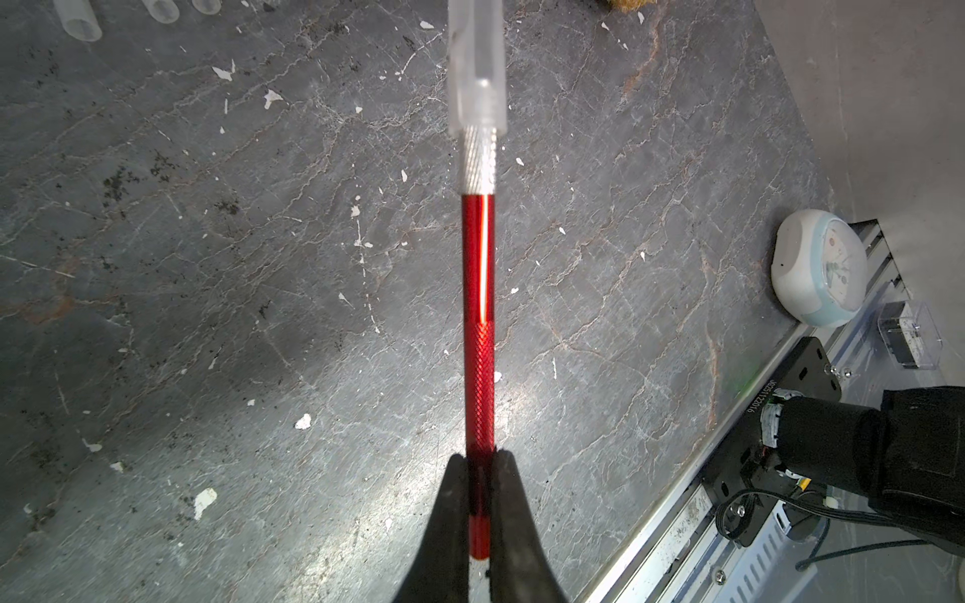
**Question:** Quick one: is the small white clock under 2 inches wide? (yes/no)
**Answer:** no

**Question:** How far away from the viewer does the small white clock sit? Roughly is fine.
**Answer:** 12 inches

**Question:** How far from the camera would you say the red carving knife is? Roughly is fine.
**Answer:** 3 inches

